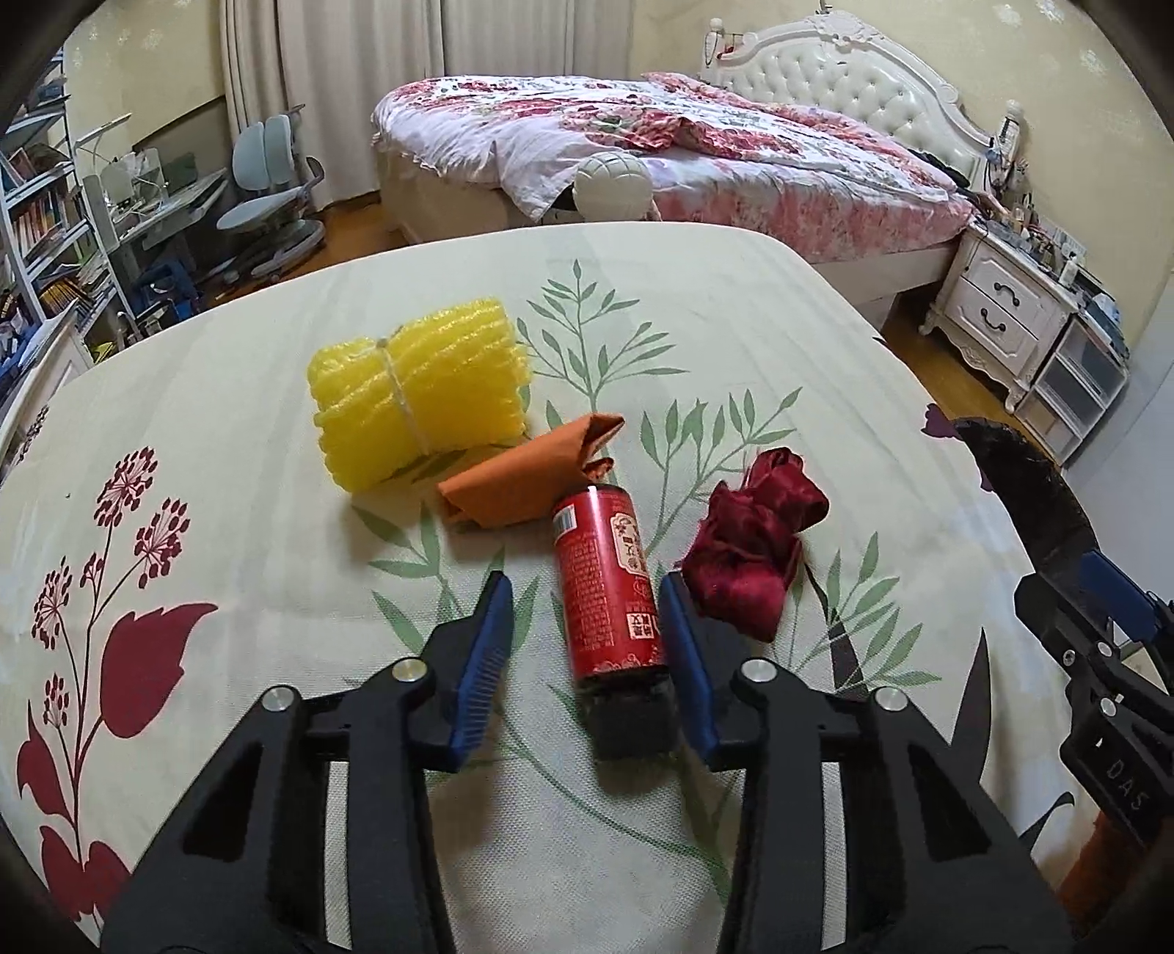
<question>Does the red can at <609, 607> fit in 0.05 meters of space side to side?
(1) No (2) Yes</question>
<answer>2</answer>
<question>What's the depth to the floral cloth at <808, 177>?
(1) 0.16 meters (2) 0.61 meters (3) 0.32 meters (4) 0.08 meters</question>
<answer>2</answer>
